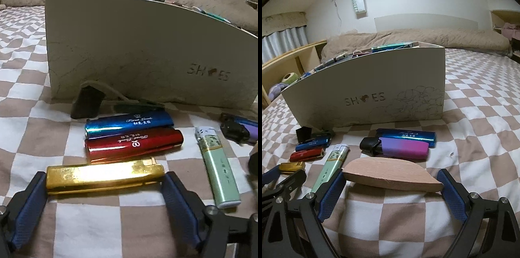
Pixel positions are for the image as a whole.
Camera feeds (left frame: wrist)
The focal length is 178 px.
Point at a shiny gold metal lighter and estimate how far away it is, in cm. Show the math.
Location: (104, 175)
Edges: (103, 163), (106, 190)
Size in the image = √((106 − 103)² + (190 − 163)²) = 27 px
Actual size ≈ 1.8 cm
Depth = focal length × actual size / size in the image = 178 × 1.8 / 27 = 11.9 cm
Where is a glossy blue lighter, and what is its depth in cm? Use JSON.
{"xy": [129, 125], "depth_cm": 14.8}
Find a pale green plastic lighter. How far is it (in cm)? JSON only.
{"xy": [219, 169], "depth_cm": 11.4}
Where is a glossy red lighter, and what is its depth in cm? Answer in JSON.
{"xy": [132, 145], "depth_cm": 13.0}
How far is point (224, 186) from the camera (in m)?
0.103
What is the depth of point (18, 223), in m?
0.065
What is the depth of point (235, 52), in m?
0.152
